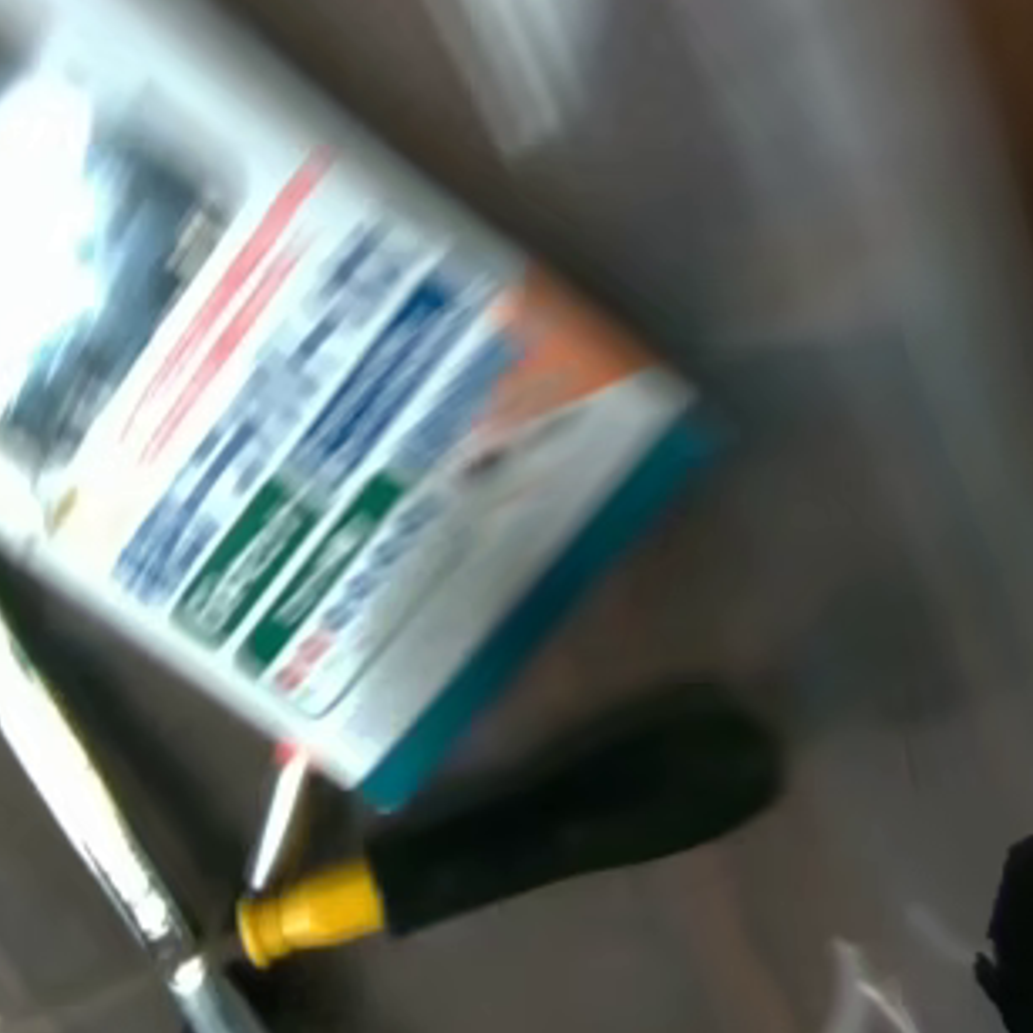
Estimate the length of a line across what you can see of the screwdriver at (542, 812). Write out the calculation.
Physical size ≈ 10.9 cm
Edges: (237, 914), (770, 737)
Size in pixels = √((770 − 237)² + (914 − 737)²) = 562 px
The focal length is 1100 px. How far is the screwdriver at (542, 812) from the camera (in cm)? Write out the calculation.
Distance from the camera = focal length × physical size ÷ size in pixels = 1100 × 10.9 ÷ 562 = 21.3 cm
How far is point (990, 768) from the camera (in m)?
0.23
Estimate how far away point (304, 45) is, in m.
0.19
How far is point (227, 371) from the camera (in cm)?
15.7
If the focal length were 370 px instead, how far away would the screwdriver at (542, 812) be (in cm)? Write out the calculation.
Distance from the camera = focal length × physical size ÷ size in pixels = 370 × 10.9 ÷ 562 = 7.2 cm
